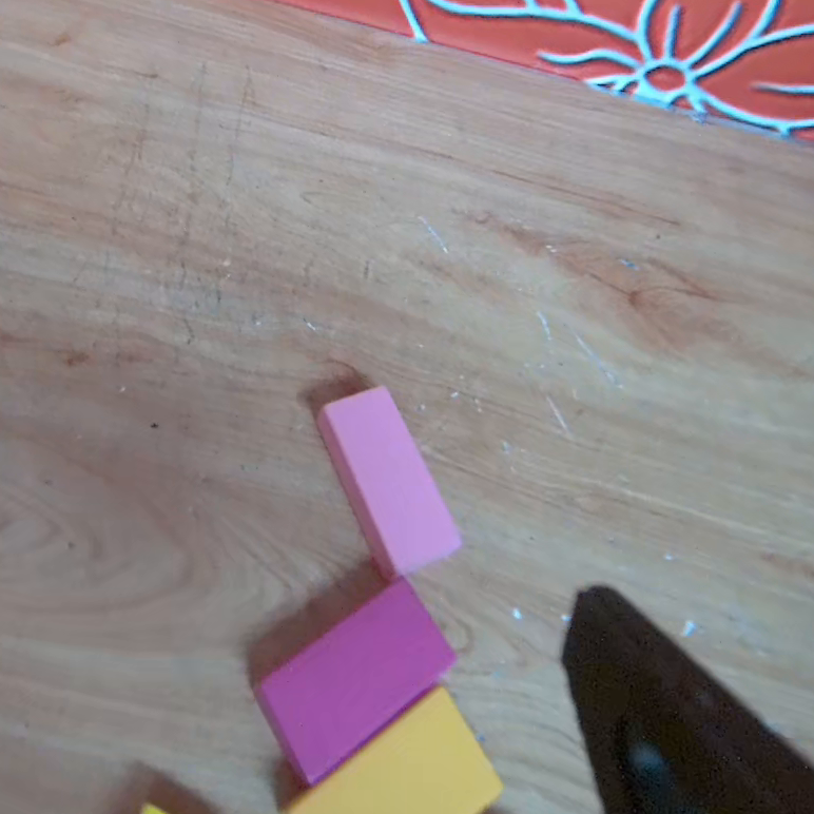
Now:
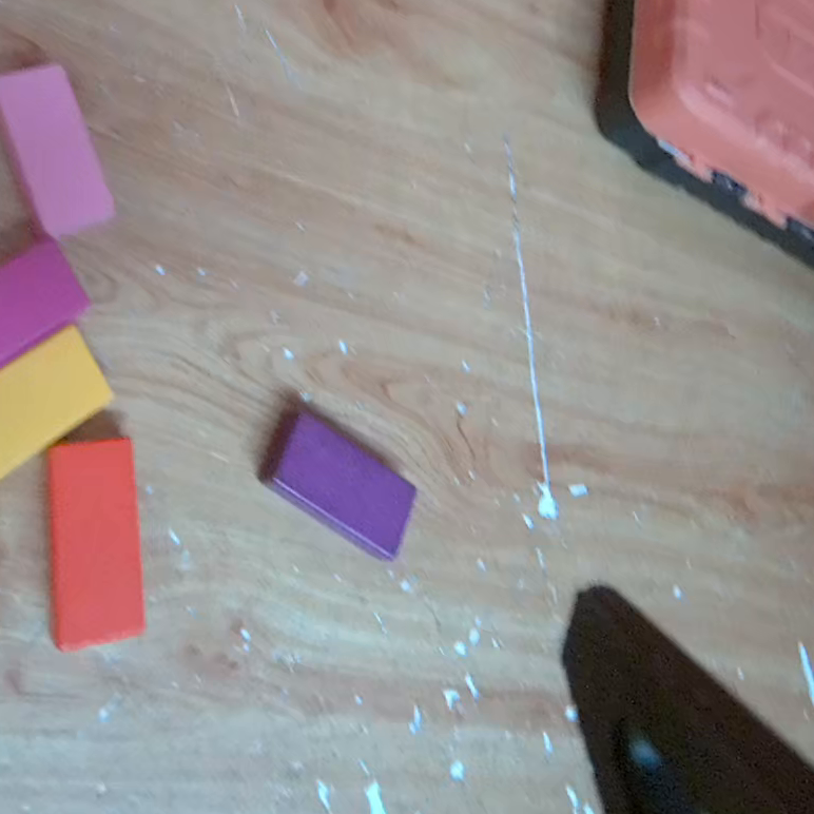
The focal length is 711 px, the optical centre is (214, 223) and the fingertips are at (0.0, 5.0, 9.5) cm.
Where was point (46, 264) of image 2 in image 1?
[402, 610]
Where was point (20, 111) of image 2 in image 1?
[353, 438]
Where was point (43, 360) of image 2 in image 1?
[416, 734]
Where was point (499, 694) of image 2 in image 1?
out of view
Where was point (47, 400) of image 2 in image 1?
[428, 790]
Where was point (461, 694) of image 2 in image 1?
out of view
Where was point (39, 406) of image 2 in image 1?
[420, 799]
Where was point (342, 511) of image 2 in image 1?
out of view
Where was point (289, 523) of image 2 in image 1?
out of view
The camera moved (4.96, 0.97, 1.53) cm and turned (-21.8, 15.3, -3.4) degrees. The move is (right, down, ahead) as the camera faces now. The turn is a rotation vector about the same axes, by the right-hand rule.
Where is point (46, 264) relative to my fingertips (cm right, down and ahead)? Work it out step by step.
Same point in image 1: (402, 610)
Lens distortion: small
Corrected for the turn = (402, 610) rotated by (21.8, -15.3, 3.4) degrees = (183, 304)
Parallax in x = 183 - 46 = 137 px
Pixels from centre = 183 - 214 = -31 px
Depth = (focal length * move right - pixels from centre * move ahead) / parallax = (711 * 4.96 - (-31) * 1.53) / 137 = (3526.56 - (-47.43)) / 137 = 3573.99 / 137 = 26.1 cm
Right of the camera = (x - centre x) * depth / focal length = (46 - 214) * 26.1 / 711 = -6.2 cm
Down from the camera = (y - centre y) * depth / focal length = (264 - 223) * 26.1 / 711 = 1.5 cm
Offset = (right, down, depth) - fingertips = (-6.2, 1.5, 26.1) - (0.0, 5.0, 9.5) = (-6.2, -3.5, 16.6) cm
Between the fingers? no
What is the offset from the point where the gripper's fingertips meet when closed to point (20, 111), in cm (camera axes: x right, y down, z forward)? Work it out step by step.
Same point in image 1: (353, 438)
Lens distortion: small
Corrected for the turn = (353, 438) rotated by (21.8, -15.3, 3.4) degrees = (153, 161)
Parallax in x = 153 - 20 = 133 px
Pixels from centre = 153 - 214 = -61 px
Depth = (focal length * move right - pixels from centre * move ahead) / parallax = (711 * 4.96 - (-61) * 1.53) / 133 = (3526.56 - (-93.33)) / 133 = 3619.89 / 133 = 27.2 cm
Right of the camera: about -7.4 cm
Down from the camera: about -4.0 cm
Offset = (right, down, depth) - fingertips = (-7.4, -4.0, 27.2) - (0.0, 5.0, 9.5) = (-7.4, -9.0, 17.7) cm
Between the fingers? no
